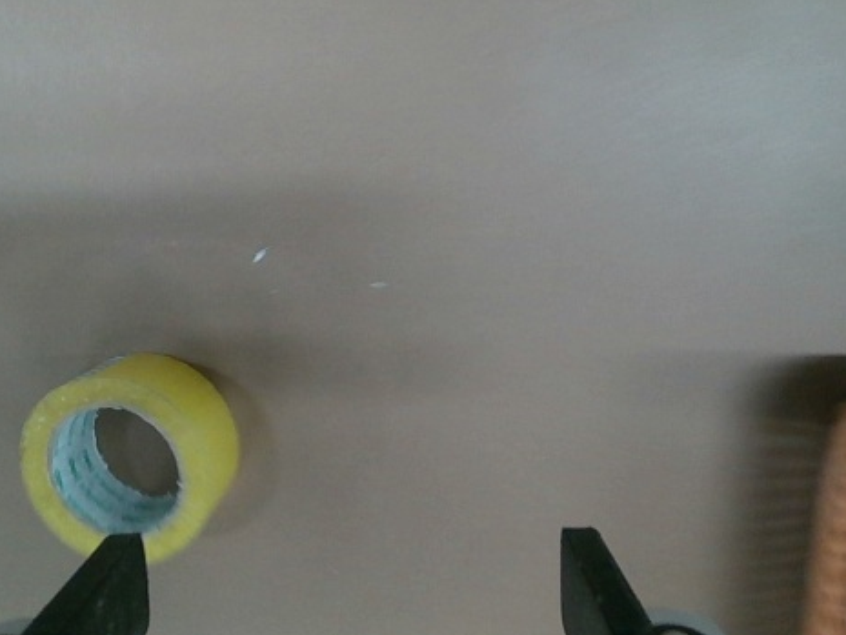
The estimated width of the tape at pixel column 82, row 501 is 10.4 centimeters.
The z-distance from the camera to the tape at pixel column 82, row 501 is 36.6 centimeters.
